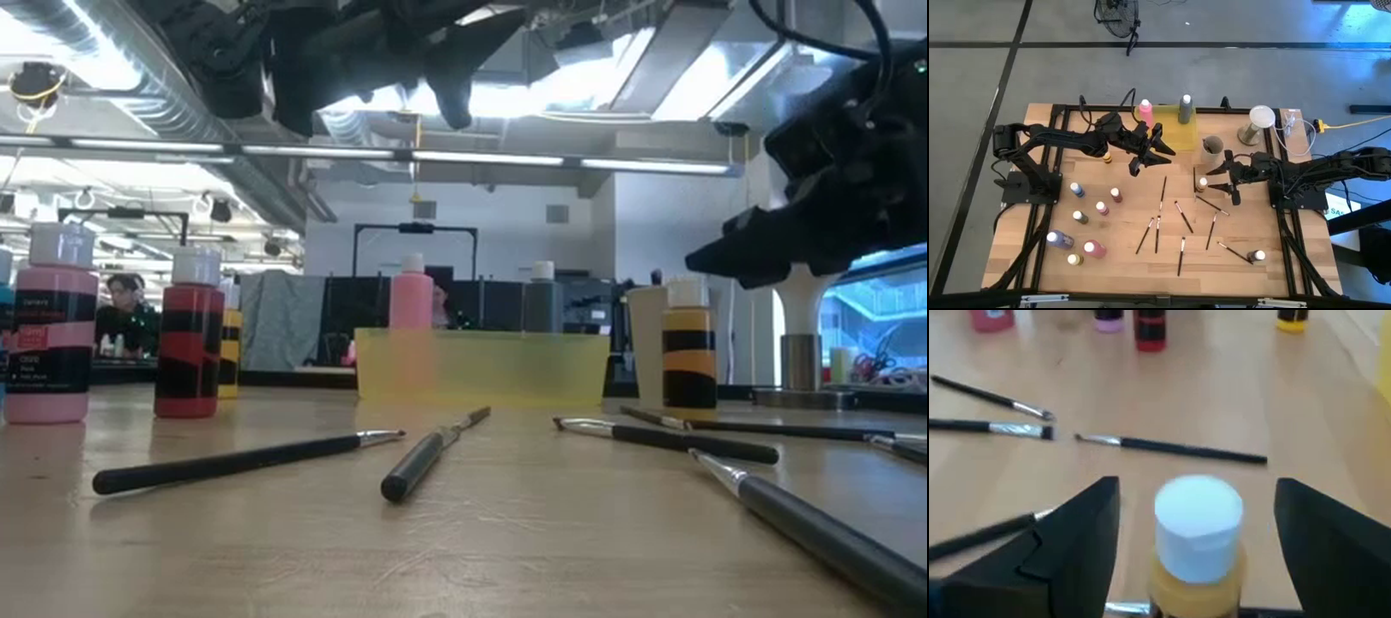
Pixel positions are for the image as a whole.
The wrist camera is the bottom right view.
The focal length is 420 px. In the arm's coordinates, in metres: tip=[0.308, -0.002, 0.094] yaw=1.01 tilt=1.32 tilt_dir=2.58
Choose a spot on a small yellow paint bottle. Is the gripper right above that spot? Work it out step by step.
Small yellow paint bottle: at (1196, 562)
Going straight down, the gripper lands at: (1202, 537)
Gap right in the image ≈ -0.001 m
Gap up in the image ≈ -0.002 m
Image right, in the arm's axes = (cos(yaw), sin(yaw)) = (cos(1.01), sin(1.01)) = (0.532, 0.847)
Image up, in the arm's axes = (-sin(yaw), cos(yaw)) = (-0.847, 0.532)
Move = gap right * image right + gap up * image up = -0.001 * (0.532, 0.847) + (-0.002) * (-0.847, 0.532) = (0.001, -0.002) m
New position = tip + move = (0.308, -0.002) + (0.001, -0.002) = (0.309, -0.004) m
Length of the move = sqrt(0.001^2 + (-0.002)^2) = 0.002 m
Lined up (within 0.02 m)? 0.002 < 0.02, so yes
